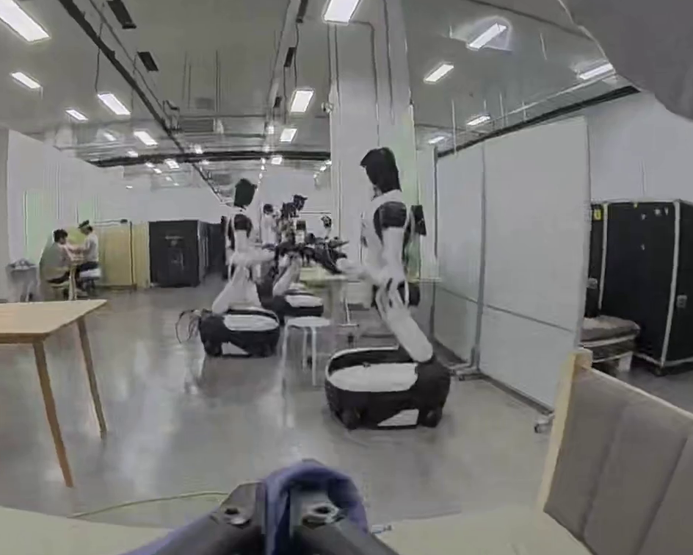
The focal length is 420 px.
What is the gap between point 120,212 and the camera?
7.049 meters

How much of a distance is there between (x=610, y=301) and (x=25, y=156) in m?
8.516

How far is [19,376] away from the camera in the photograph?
2.745 metres

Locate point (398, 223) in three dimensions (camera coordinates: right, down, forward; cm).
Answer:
(26.6, -27.7, 211.6)

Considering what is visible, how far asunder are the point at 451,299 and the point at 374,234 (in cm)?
155.4

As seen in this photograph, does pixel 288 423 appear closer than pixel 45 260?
Yes

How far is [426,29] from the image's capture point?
6831mm

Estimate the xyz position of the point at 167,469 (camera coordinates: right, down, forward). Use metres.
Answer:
(-0.826, 0.904, 1.694)

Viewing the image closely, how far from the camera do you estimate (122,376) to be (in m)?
2.941

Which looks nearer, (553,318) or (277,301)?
(553,318)

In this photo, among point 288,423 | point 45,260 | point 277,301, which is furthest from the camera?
point 45,260

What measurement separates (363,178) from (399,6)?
2796 mm

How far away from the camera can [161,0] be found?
5449 millimetres

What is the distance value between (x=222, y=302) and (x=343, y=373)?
66.56 inches

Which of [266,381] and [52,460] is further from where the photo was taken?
[266,381]

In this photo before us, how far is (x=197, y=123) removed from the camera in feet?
25.315

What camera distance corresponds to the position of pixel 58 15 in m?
4.737

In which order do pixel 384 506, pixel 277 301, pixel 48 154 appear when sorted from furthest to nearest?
pixel 48 154
pixel 277 301
pixel 384 506

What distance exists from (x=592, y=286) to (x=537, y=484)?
9.446ft

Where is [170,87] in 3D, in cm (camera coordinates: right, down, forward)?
(-355.4, -412.1, 773.1)

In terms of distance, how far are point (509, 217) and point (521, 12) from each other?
574.3cm

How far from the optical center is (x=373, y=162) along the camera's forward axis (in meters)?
2.291

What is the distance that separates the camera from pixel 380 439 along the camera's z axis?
6.939 feet
